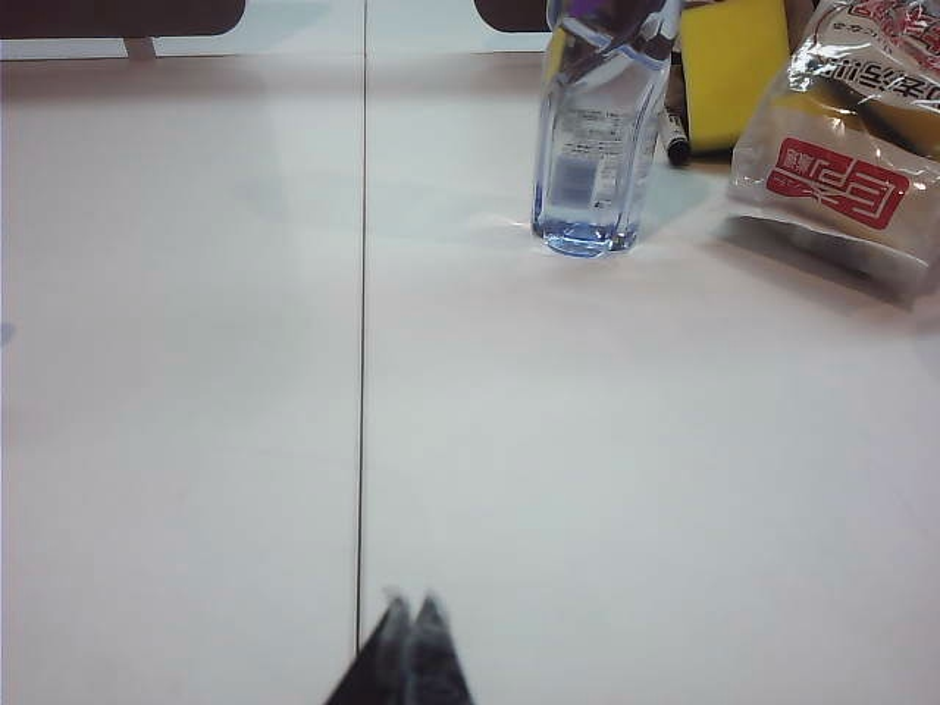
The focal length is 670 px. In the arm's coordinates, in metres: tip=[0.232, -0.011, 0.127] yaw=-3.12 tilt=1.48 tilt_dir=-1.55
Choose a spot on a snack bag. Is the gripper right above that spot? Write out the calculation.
Snack bag: pixel (852, 132)
Going straight down, the gripper lands: below the picture
Gap right in the picture ≈ 0.180 m
Gap up in the picture ≈ 0.266 m
Picture right, in the arm's axes = (cos(yaw), sin(yaw)) = (cos(-3.12), sin(-3.12)) = (-1.000, -0.022)
Picture up, in the arm's axes = (-sin(yaw), cos(yaw)) = (0.022, -1.000)
Move = gap right · picture right + gap up · picture up = 0.180 · (-1.000, -0.022) + 0.266 · (0.022, -1.000) = (-0.174, -0.270) m
New position = tip + move = (0.232, -0.011) + (-0.174, -0.270) = (0.058, -0.281) m
Distance to move = √((-0.174)² + (-0.270)²) = 0.321 m
Lined up (within 0.02 m)? 0.321 ≥ 0.02, so no
